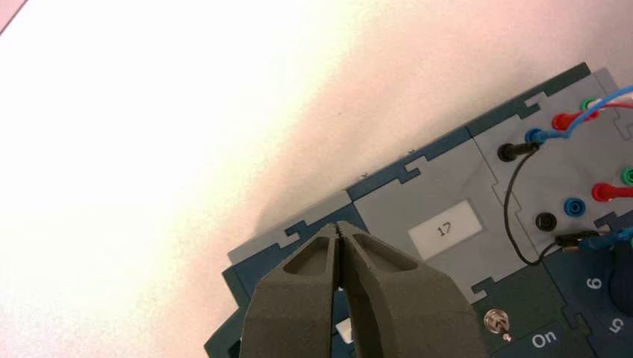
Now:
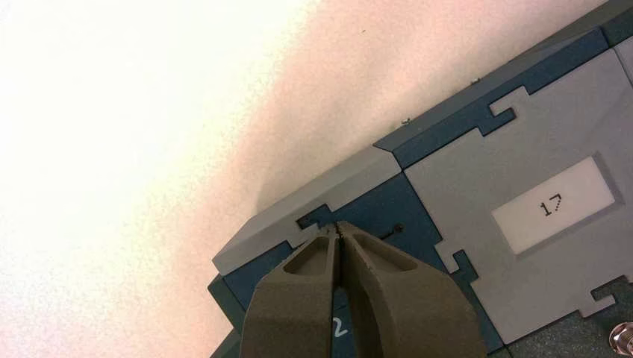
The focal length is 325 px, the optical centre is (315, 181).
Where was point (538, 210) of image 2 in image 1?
[436, 232]
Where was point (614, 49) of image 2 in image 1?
[473, 139]
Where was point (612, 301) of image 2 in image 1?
[485, 294]
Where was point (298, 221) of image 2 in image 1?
[286, 230]
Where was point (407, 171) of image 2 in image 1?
[355, 202]
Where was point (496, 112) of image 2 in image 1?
[408, 170]
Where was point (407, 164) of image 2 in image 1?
[355, 198]
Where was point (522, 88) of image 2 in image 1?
[423, 157]
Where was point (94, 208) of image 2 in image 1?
[135, 226]
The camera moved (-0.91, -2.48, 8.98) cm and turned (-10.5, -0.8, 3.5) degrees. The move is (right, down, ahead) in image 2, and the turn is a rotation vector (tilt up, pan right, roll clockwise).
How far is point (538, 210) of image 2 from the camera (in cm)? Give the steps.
In image 1: (436, 232)
Lens distortion: small
Corrected for the turn = (436, 232) rotated by (10.5, 0.8, -3.5) degrees = (441, 165)
Parallax in x = 441 - 538 = -97 px
Pixels from centre = 441 - 315 = 126 px
Depth = (focal length * move right - pixels from centre * move ahead) / parallax = (325 * (-0.91) - 126 * 8.98) / (-97) = (-295.75 - 1131.48) / (-97) = -1427.23 / (-97) = 14.7 cm
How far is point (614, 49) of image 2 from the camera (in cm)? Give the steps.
In image 1: (473, 139)
Lens distortion: small
Corrected for the turn = (473, 139) rotated by (10.5, 0.8, -3.5) degrees = (481, 65)
Parallax in x = 481 - 614 = -133 px
Pixels from centre = 481 - 315 = 166 px
Depth = (focal length * move right - pixels from centre * move ahead) / parallax = (325 * (-0.91) - 166 * 8.98) / (-133) = (-295.75 - 1490.68) / (-133) = -1786.43 / (-133) = 13.4 cm
